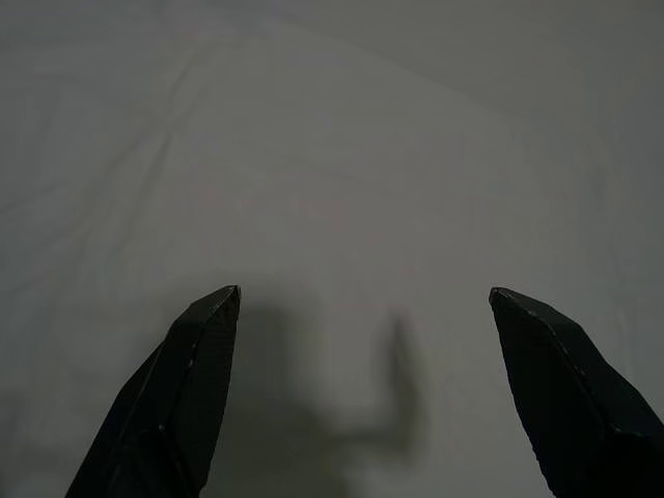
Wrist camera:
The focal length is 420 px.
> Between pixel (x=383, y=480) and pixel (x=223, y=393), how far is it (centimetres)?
About 12.2cm
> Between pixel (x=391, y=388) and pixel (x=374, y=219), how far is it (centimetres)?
About 9.1cm
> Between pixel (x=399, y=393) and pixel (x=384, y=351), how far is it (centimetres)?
About 2.0cm
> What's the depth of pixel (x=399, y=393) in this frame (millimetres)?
About 197mm
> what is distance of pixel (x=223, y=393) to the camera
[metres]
About 0.090m
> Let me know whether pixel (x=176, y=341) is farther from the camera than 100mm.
No
